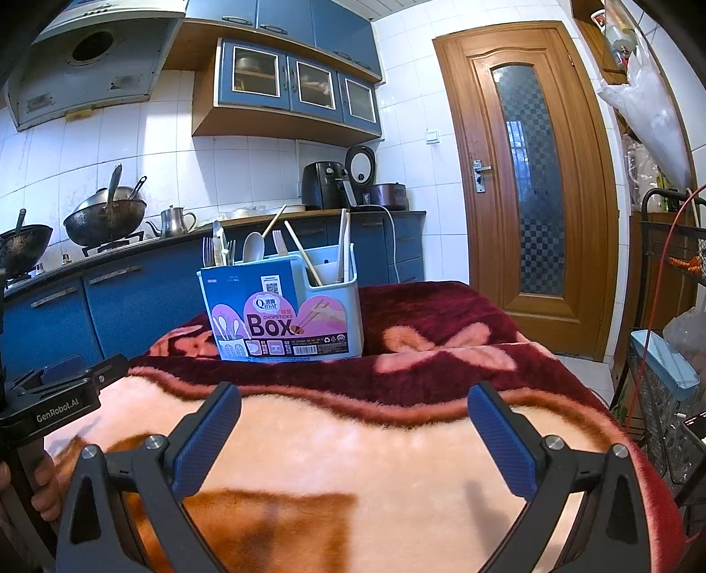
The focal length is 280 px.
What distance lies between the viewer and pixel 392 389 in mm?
223

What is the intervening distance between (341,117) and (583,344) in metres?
1.785

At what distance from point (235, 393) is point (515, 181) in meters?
1.491

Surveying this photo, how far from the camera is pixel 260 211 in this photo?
1157 mm

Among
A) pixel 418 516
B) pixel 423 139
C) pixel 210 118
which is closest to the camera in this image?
pixel 418 516

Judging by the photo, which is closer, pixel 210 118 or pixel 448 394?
pixel 448 394

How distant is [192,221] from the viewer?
1.012 m

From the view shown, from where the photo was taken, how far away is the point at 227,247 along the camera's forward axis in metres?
0.345

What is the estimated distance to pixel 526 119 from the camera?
101.3 cm

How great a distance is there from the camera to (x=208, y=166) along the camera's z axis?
3.622 feet

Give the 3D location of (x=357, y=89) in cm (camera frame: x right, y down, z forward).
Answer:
(3.0, -122.5, 138.9)

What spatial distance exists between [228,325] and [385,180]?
5.258 feet

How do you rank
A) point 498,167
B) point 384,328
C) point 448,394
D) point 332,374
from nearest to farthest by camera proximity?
point 448,394, point 332,374, point 384,328, point 498,167

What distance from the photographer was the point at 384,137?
159.8 cm

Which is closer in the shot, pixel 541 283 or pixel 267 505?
pixel 267 505

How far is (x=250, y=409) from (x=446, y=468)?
164 millimetres

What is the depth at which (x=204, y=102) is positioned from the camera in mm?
869

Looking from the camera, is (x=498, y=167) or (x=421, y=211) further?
(x=421, y=211)

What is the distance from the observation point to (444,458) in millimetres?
136

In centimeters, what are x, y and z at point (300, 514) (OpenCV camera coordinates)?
(-2.8, 11.9, 10.6)

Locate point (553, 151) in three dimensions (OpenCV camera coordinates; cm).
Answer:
(99.1, -69.8, 97.9)

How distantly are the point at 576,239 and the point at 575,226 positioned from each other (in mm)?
63

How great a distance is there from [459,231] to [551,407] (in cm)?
143.3
